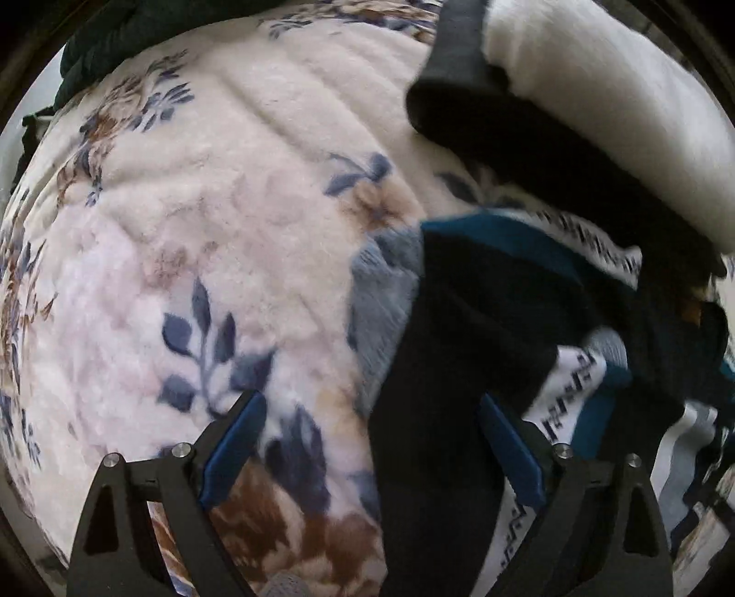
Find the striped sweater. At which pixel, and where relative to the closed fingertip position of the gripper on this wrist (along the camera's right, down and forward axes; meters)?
(463,348), offset (0.038, -0.020, -0.024)

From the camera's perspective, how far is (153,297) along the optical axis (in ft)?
0.375

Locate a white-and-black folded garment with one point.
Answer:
[597,105]

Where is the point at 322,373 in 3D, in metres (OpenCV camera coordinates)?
(-0.019, 0.025, 0.110)

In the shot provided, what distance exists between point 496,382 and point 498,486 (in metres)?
0.045

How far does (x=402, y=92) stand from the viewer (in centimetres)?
13.5

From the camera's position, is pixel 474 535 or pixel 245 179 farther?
pixel 245 179

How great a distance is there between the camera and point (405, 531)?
0.090m

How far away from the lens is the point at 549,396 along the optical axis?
0.098 meters

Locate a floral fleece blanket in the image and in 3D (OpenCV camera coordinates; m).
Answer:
(207,220), at (-0.083, -0.046, 0.121)

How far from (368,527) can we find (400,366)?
78mm

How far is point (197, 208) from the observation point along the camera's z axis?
122 mm

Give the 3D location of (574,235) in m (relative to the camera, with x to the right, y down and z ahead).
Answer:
(0.105, -0.038, 0.112)

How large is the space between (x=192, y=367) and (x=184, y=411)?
0.073ft

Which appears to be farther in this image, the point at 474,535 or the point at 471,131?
the point at 471,131

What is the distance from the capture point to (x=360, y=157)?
12.6cm

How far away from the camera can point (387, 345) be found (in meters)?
0.110

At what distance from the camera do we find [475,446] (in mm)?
97

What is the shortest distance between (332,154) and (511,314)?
0.374ft
